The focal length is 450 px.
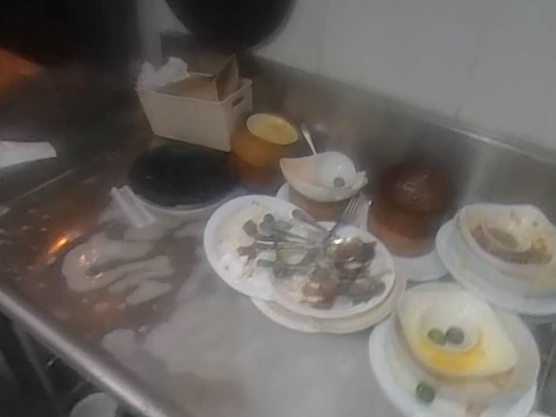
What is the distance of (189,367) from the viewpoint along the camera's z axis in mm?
668

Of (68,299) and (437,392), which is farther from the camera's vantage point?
(68,299)

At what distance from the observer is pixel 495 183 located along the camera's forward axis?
3.390 ft

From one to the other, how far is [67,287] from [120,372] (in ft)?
0.795

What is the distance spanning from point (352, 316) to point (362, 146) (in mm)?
489

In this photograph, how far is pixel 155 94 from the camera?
3.572 feet

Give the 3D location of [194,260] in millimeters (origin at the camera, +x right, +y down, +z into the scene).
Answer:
(-152, 95, 825)

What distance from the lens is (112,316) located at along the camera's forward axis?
726 mm

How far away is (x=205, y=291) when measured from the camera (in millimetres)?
763

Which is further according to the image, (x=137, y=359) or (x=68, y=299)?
(x=68, y=299)

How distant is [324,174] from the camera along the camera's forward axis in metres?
0.954

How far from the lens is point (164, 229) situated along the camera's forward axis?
2.968ft

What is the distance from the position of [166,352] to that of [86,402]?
2.779 ft

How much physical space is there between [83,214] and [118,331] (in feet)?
1.361

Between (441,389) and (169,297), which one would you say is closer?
(441,389)

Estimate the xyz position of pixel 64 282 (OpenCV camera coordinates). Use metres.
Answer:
(-0.361, 0.126, 0.766)

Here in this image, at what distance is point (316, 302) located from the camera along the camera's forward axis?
28.99 inches

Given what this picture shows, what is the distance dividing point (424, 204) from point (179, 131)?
2.014 feet

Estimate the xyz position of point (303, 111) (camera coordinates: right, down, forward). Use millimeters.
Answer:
(58, -220, 1027)

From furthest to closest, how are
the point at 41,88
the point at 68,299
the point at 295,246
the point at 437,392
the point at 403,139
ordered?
the point at 41,88 > the point at 403,139 > the point at 295,246 > the point at 68,299 > the point at 437,392

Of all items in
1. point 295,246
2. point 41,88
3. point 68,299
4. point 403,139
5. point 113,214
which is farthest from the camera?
point 41,88

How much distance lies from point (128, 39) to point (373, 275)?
824mm

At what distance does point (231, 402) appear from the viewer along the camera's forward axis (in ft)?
2.057
